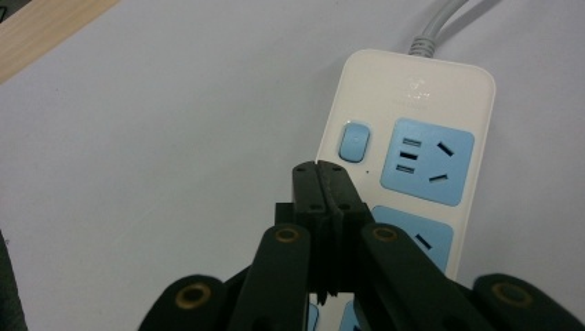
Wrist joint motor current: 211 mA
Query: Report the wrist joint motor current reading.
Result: 211 mA
Query: Between the spot at (562, 254) and the white power strip @ (407, 148), how far is it (centimetres)? Answer in a sentence.
Result: The distance from the white power strip @ (407, 148) to the spot at (562, 254) is 9.0 centimetres.
Query: distance camera the spot at (82, 214)
I need it in centimetres. Answer in a sentence.
Result: The camera is separated from the spot at (82, 214) by 19.6 centimetres.
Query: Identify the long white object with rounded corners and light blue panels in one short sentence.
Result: It is a power strip with blue sockets.
Query: How much depth separates the white power strip @ (407, 148) from the spot at (512, 95) (centimetres)? Answer in a sentence.
Result: Along the optical axis, the spot at (512, 95) is offset behind the white power strip @ (407, 148) by 2.5 centimetres.
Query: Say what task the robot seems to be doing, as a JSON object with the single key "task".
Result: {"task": "reaching toward a power strip with the gripper closed"}
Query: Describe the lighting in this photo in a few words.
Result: Dim, with soft shadows
Query: What distance is the spot at (264, 102) from the camera at (centimetres)? Answer in a sentence.
Result: The spot at (264, 102) lies at roughly 18.9 centimetres from the camera.
